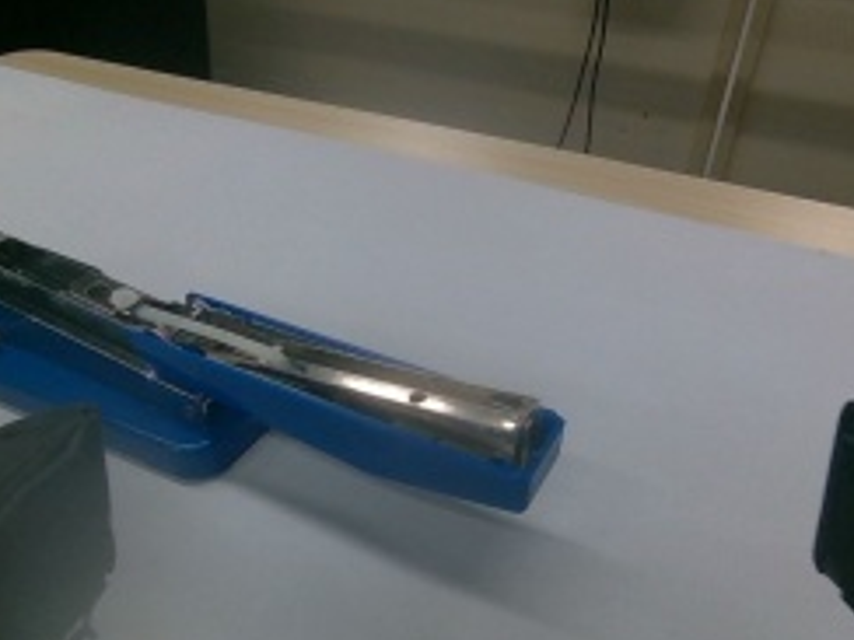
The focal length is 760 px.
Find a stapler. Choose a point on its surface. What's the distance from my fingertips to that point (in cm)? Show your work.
Where the fingertips would meet: pixel (454, 424), depth ~ 11.2 cm
Stapler: pixel (197, 372), depth ~ 19.6 cm
Ahead = object depth - fingertip depth = 19.6 - 11.2 = 8.4 cm
Right of the fingertips ~ -5.9 cm
Down from the fingertips ~ -0.8 cm
Straight-line distance = sqrt(ahead**2 + right**2 + down**2) = sqrt(8.4**2 + (-5.9)**2 + (-0.8)**2) = 10.3 cm
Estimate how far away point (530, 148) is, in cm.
45.0
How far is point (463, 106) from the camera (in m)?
1.474
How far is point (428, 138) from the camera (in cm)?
45.9
